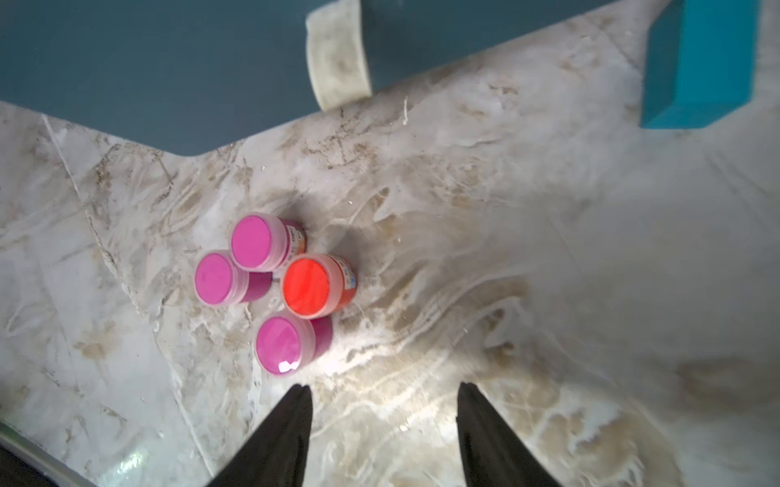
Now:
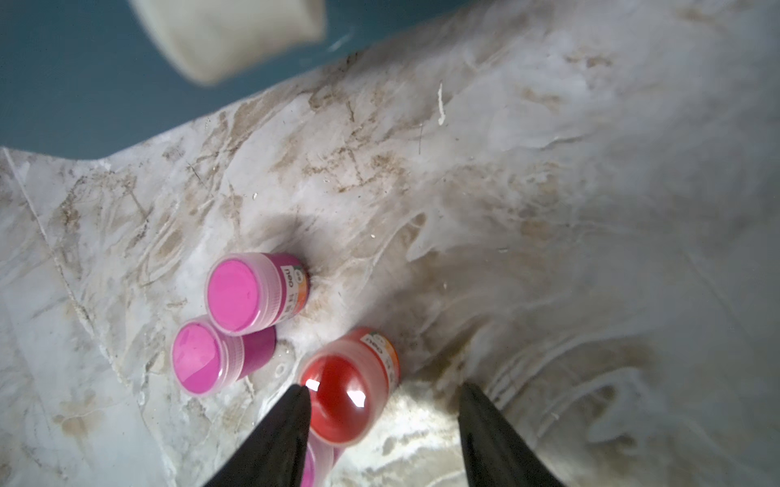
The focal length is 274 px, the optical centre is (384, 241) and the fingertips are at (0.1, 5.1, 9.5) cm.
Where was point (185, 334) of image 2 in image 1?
[208, 261]
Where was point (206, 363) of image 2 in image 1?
[222, 281]
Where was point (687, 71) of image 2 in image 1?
[561, 102]
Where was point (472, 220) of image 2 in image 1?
[421, 194]
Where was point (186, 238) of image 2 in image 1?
[204, 198]
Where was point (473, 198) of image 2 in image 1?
[423, 178]
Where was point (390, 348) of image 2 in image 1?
[357, 284]
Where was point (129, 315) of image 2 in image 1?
[150, 259]
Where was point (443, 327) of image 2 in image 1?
[395, 269]
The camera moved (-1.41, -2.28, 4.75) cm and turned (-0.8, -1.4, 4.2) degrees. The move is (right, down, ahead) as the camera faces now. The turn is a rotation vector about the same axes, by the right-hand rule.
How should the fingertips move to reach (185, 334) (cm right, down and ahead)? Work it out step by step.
In image 1: (208, 261)
Lens distortion: small
Without the rotation = (208, 261) rotated by (0.8, 1.4, -4.2) degrees = (219, 269)
Parallax in y = 269 - 334 = -65 px
Pixels from centre = 269 - 241 = 28 px
Depth = (focal length * move down - pixels from centre * move ahead) / parallax = (274 * (-2.28) - 28 * 4.75) / (-65) = (-624.72 - 133) / (-65) = -757.72 / (-65) = 11.7 cm
Right of the camera ~ -8.5 cm
Down from the camera ~ 3.7 cm
Offset = (right, down, depth) - fingertips = (-8.5, 3.7, 11.7) - (0.1, 5.1, 9.5) = (-8.6, -1.4, 2.2) cm
Would closing now pinch that exact spot? no
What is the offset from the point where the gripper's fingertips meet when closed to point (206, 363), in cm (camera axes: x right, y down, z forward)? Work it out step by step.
In image 1: (222, 281)
Lens distortion: small
Without the rotation = (222, 281) rotated by (0.8, 1.4, -4.2) degrees = (234, 288)
Parallax in y = 288 - 363 = -75 px
Pixels from centre = 288 - 241 = 47 px
Depth = (focal length * move down - pixels from centre * move ahead) / parallax = (274 * (-2.28) - 47 * 4.75) / (-75) = (-624.72 - 223.25) / (-75) = -847.97 / (-75) = 11.3 cm
Right of the camera ~ -7.4 cm
Down from the camera ~ 4.7 cm
Offset = (right, down, depth) - fingertips = (-7.4, 4.7, 11.3) - (0.1, 5.1, 9.5) = (-7.5, -0.4, 1.8) cm
Would closing now pinch that exact spot? no
